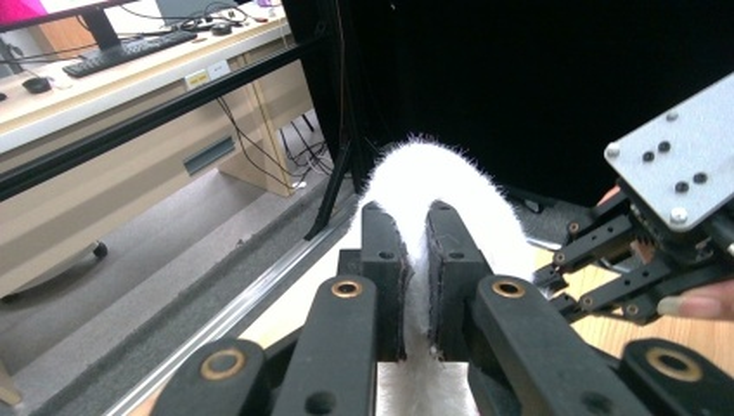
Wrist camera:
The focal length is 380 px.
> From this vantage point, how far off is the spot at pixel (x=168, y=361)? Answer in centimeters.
Approx. 115.5 centimeters.
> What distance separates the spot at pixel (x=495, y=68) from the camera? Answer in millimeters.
Approx. 1258 millimeters.
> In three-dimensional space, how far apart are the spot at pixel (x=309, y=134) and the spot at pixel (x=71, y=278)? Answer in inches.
Approx. 52.2 inches.
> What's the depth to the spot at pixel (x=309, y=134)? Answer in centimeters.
Approx. 221.7 centimeters.
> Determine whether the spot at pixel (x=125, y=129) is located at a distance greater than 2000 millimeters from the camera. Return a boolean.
False
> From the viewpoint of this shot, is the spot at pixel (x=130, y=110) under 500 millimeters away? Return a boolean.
False
